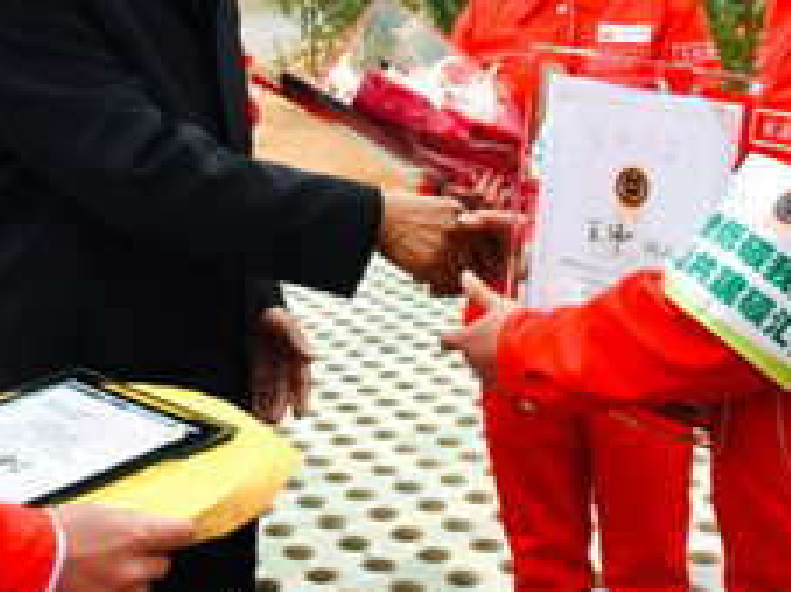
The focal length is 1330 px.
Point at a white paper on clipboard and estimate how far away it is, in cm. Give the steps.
Pixel: (624, 183)
Opposite edges: (526, 303), (694, 96)
Apparent span = √((694 − 526)² + (303 − 96)²) = 267 px
True span ≈ 23.5 cm
Distance = focal length × true span ÷ apparent span = 1330 × 23.5 ÷ 267 = 117.1 cm
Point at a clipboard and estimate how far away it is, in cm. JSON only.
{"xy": [50, 439], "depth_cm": 103.1}
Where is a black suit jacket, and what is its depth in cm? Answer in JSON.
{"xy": [117, 194], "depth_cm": 120.9}
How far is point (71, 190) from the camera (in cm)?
122.3
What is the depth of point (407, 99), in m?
1.36
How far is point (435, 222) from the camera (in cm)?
134.0
